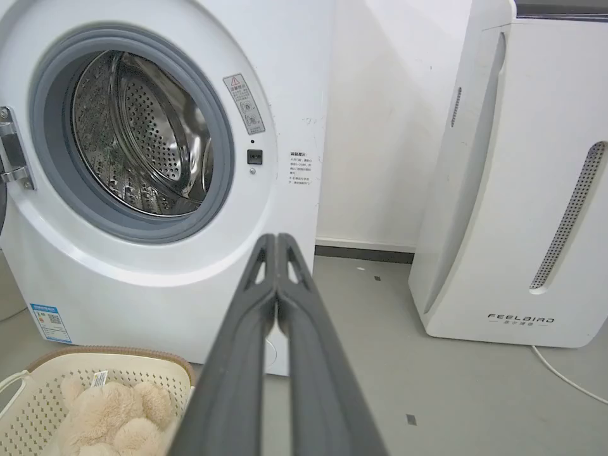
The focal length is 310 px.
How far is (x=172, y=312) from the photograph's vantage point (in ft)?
1.91

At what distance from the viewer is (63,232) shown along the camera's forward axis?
1.751 feet

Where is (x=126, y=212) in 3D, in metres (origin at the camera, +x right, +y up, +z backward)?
(-0.351, 0.031, -0.582)

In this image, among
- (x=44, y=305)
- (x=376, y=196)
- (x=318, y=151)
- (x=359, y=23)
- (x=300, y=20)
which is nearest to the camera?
(x=300, y=20)

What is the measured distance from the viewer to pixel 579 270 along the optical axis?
663mm

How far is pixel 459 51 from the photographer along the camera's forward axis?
2.671 ft

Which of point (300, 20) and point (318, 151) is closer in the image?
point (300, 20)

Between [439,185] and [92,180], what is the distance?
750 mm

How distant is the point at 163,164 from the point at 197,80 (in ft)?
1.64

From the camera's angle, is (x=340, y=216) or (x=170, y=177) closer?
(x=170, y=177)

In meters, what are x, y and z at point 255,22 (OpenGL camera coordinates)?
(-0.057, 0.244, -0.358)

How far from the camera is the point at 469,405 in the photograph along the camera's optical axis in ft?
2.15

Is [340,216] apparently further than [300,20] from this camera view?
Yes

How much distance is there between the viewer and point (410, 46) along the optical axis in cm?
81.5

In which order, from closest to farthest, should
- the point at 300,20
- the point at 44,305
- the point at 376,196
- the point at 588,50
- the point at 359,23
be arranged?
the point at 300,20
the point at 588,50
the point at 44,305
the point at 359,23
the point at 376,196

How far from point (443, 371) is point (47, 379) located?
2.605 ft

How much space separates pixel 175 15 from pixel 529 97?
0.55 metres

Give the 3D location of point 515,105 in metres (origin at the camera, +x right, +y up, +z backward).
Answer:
(0.343, 0.199, -0.529)

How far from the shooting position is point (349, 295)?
0.94 meters

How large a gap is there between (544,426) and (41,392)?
927mm

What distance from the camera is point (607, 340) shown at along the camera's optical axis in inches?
32.68

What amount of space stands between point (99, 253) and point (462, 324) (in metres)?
0.81

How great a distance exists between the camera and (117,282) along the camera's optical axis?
55.5 cm
